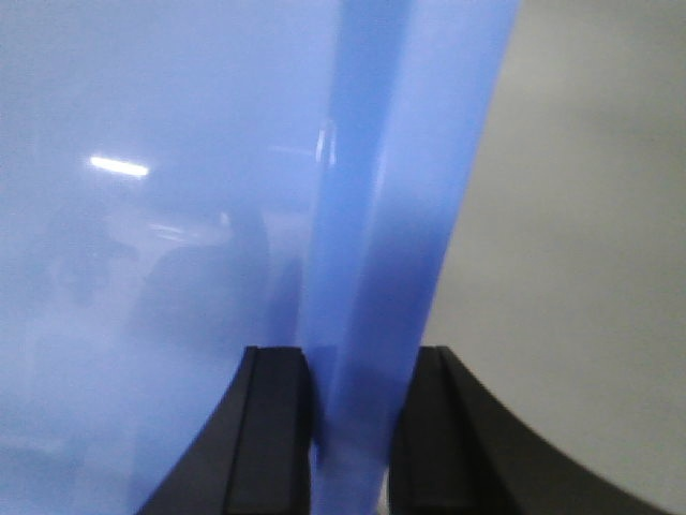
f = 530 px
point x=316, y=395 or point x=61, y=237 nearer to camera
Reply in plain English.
In this photo, of point x=316, y=395 and point x=61, y=237, the one closer to the camera is point x=316, y=395.

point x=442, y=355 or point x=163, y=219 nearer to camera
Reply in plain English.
In this photo, of point x=442, y=355 and point x=163, y=219, the one closer to the camera is point x=442, y=355.

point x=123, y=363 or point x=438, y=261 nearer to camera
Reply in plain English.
In this photo, of point x=123, y=363 and point x=438, y=261, the one closer to the camera is point x=438, y=261.

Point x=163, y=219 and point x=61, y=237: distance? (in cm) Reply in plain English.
The Euclidean distance from point x=163, y=219 to point x=61, y=237 measures 3.0 cm.

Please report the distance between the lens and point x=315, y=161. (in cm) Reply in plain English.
The range from the camera to point x=315, y=161 is 14.4 cm.

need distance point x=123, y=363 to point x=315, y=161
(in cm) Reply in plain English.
The actual distance between point x=123, y=363 and point x=315, y=161 is close to 8.5 cm.

